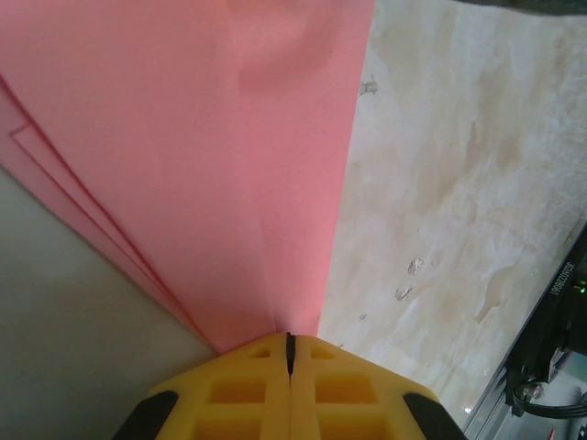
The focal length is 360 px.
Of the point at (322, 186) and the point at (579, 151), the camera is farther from the point at (579, 151).
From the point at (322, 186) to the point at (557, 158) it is 21.1 cm.
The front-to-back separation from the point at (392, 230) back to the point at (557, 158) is 10.8 cm.
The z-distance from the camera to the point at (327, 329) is 10.7 cm.
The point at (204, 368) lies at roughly 7.2 cm from the camera.
